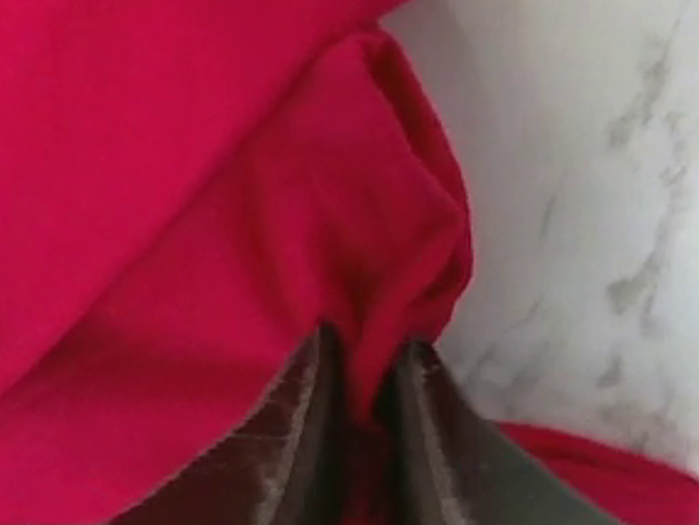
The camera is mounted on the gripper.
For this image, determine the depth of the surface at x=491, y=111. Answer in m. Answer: 0.144 m
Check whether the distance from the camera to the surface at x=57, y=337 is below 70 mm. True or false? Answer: false
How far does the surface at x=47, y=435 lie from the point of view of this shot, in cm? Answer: 16.4 cm
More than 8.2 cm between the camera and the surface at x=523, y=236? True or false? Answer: true
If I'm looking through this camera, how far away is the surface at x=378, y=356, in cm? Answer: 14.1 cm
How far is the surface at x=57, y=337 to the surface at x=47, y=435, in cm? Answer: 1.7 cm
